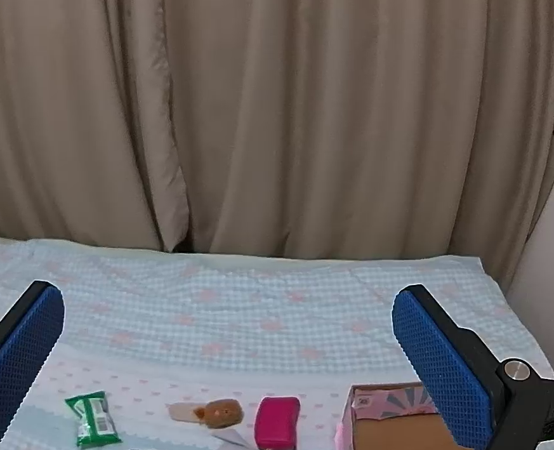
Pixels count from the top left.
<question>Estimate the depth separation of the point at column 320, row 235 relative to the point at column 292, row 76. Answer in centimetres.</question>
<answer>17.8</answer>
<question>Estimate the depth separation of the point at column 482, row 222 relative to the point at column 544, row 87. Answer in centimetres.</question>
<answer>24.9</answer>
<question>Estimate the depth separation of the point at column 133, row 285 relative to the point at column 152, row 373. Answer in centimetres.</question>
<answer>25.4</answer>
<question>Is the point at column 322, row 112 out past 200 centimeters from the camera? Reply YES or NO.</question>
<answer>NO</answer>
